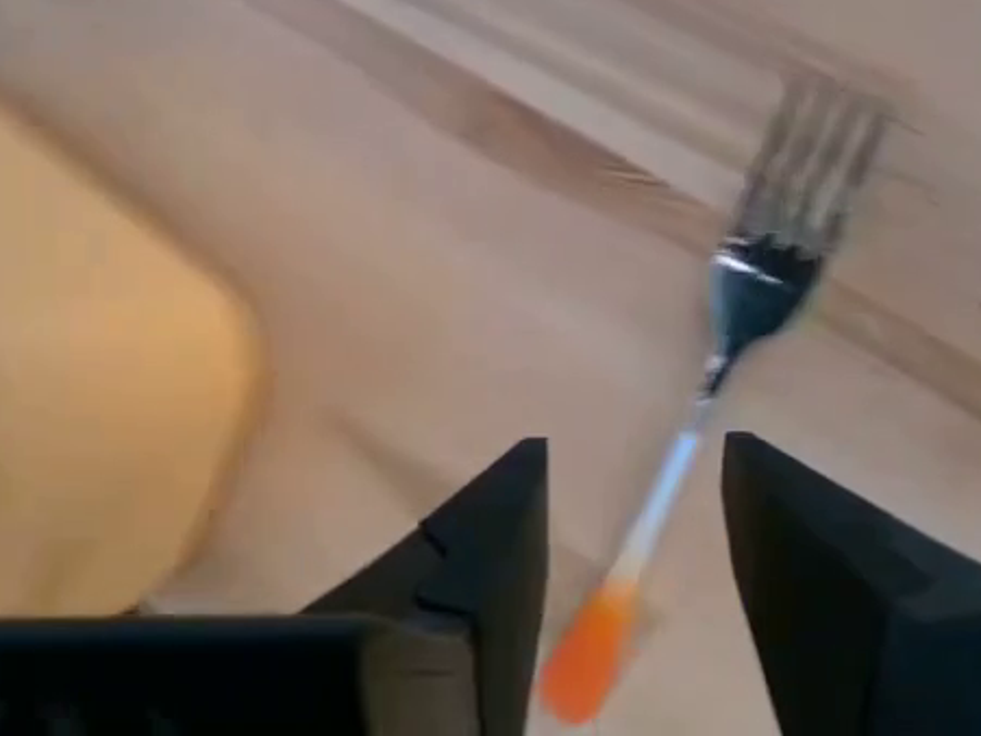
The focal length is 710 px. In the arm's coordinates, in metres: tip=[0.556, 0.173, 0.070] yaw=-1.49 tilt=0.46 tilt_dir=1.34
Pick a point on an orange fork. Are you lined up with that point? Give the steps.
Orange fork: at (762, 288)
Where the gripper would land: (732, 369)
Error right in the image ≈ 0.006 m
Error up in the image ≈ 0.020 m
Image right, in the arm's axes = (cos(yaw), sin(yaw)) = (cos(-1.49), sin(-1.49)) = (0.081, -0.997)
Image up, in the arm's axes = (-sin(yaw), cos(yaw)) = (0.997, 0.081)
Move = error right × image right + error up × image up = 0.006 × (0.081, -0.997) + 0.020 × (0.997, 0.081) = (0.020, -0.004) m
New position = tip + move = (0.556, 0.173) + (0.020, -0.004) = (0.576, 0.169) m
Length of the move = √(0.020² + (-0.004)²) = 0.02040 m
Lined up (within 0.02 m)? 0.02040 ≥ 0.02, so no
